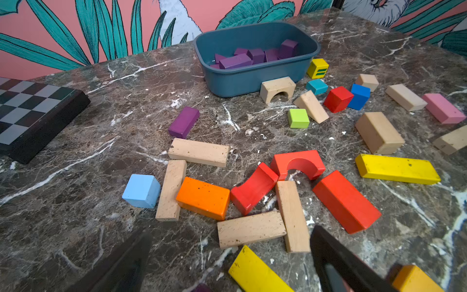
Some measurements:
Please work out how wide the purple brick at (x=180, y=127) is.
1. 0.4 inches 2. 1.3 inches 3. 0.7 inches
2. 1.3 inches
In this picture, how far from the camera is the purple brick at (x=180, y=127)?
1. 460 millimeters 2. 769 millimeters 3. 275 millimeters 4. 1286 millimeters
3. 275 millimeters
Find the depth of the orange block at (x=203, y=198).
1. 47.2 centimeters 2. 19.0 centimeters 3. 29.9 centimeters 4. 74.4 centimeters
2. 19.0 centimeters
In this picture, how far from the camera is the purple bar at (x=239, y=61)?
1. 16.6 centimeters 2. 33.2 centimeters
2. 33.2 centimeters
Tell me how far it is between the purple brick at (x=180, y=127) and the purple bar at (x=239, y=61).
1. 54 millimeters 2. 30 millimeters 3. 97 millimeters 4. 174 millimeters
4. 174 millimeters
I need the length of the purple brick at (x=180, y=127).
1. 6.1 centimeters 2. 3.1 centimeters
1. 6.1 centimeters
